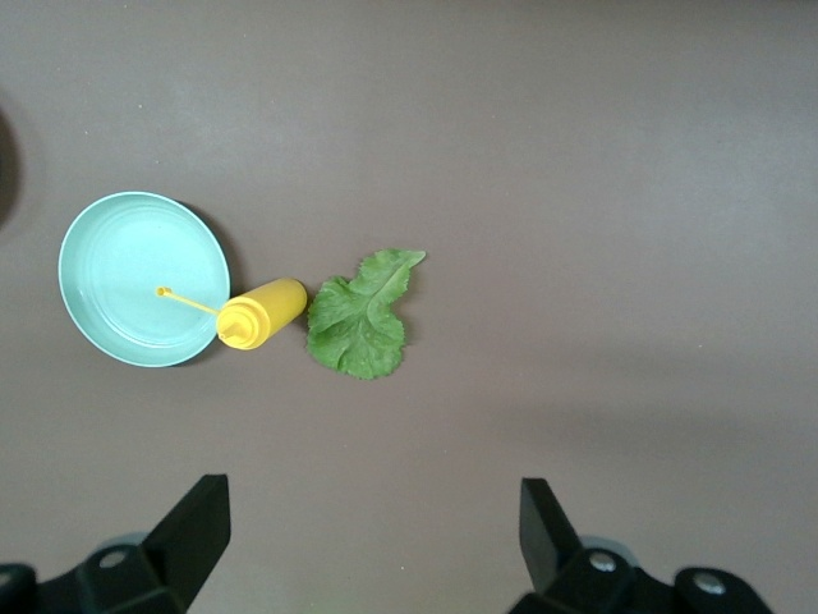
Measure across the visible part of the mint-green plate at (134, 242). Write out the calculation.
Actual size: about 19.6 cm
Edge pixels: (113, 356), (171, 200)
Size in the image = sqrt((171 - 113)^2 + (356 - 200)^2) = 166 px
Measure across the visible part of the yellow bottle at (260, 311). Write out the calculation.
Actual size: about 4.4 cm
Edge pixels: (246, 293), (276, 331)
Size in the image = sqrt((276 - 246)^2 + (331 - 293)^2) = 48 px
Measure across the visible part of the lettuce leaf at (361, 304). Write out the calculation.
Actual size: about 14.2 cm
Edge pixels: (346, 374), (373, 254)
Size in the image = sqrt((373 - 346)^2 + (374 - 254)^2) = 123 px
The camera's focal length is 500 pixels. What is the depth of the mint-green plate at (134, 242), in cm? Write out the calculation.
Distance from the camera = focal length * actual size / size in the image = 500 * 19.6 / 166 = 59.0 cm
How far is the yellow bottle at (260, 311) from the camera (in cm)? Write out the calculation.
Distance from the camera = focal length * actual size / size in the image = 500 * 4.4 / 48 = 45.8 cm
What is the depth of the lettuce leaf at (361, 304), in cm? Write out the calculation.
Distance from the camera = focal length * actual size / size in the image = 500 * 14.2 / 123 = 57.7 cm
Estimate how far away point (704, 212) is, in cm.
52.5
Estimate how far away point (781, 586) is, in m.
0.599
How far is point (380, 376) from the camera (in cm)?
58.0
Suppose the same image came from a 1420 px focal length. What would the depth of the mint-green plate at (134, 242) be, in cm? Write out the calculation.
Distance from the camera = focal length * actual size / size in the image = 1420 * 19.6 / 166 = 167.7 cm
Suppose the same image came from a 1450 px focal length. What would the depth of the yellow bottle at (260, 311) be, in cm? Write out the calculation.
Distance from the camera = focal length * actual size / size in the image = 1450 * 4.4 / 48 = 132.9 cm
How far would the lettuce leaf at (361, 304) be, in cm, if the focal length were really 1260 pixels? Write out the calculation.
Distance from the camera = focal length * actual size / size in the image = 1260 * 14.2 / 123 = 145.5 cm
